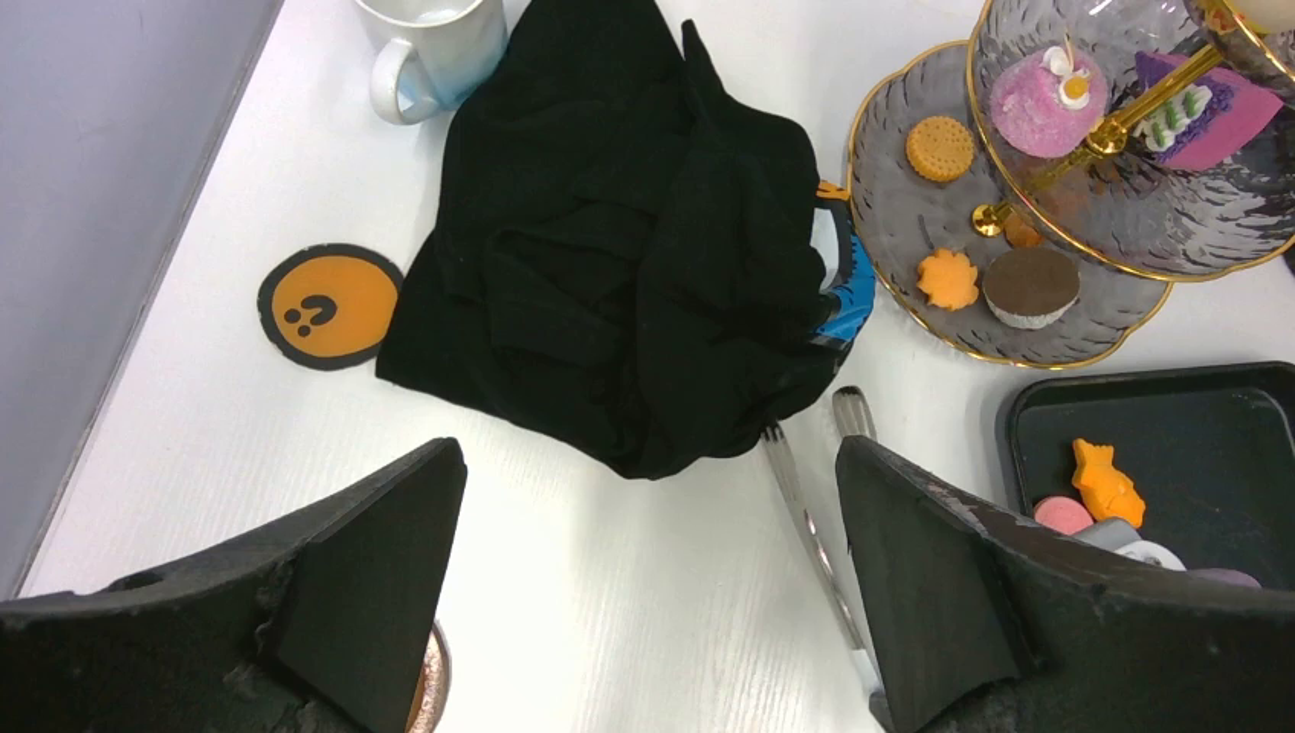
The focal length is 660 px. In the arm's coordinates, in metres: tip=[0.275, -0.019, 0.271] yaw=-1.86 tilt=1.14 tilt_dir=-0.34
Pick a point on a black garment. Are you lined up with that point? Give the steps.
Black garment: at (608, 309)
Spot straight below the gripper: (613, 508)
Offset right in the image ≈ -0.004 m
Offset up in the image ≈ 0.109 m
Image right, in the arm's axes = (cos(yaw), sin(yaw)) = (cos(-1.86), sin(-1.86)) = (-0.285, -0.958)
Image up, in the arm's axes = (-sin(yaw), cos(yaw)) = (0.958, -0.285)
Move = offset right * image right + offset up * image up = -0.004 * (-0.285, -0.958) + 0.109 * (0.958, -0.285) = (0.106, -0.027) m
New position = tip + move = (0.275, -0.019) + (0.106, -0.027) = (0.381, -0.046) m
Distance to move = sqrt(0.106^2 + (-0.027)^2) = 0.109 m
Lined up (within 0.02 m)? 0.109 >= 0.02, so no
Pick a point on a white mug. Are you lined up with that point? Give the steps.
White mug: at (439, 38)
Spot straight below the gripper: (613, 508)
Offset right in the image ≈ -0.103 m
Offset up in the image ≈ 0.259 m
Image right, in the arm's axes = (cos(yaw), sin(yaw)) = (cos(-1.86), sin(-1.86)) = (-0.285, -0.958)
Image up, in the arm's axes = (-sin(yaw), cos(yaw)) = (0.958, -0.285)
Move = offset right * image right + offset up * image up = -0.103 * (-0.285, -0.958) + 0.259 * (0.958, -0.285) = (0.277, 0.025) m
New position = tip + move = (0.275, -0.019) + (0.277, 0.025) = (0.552, 0.006) m
Distance to move = sqrt(0.277^2 + 0.025^2) = 0.278 m
Lined up (within 0.02 m)? 0.278 >= 0.02, so no
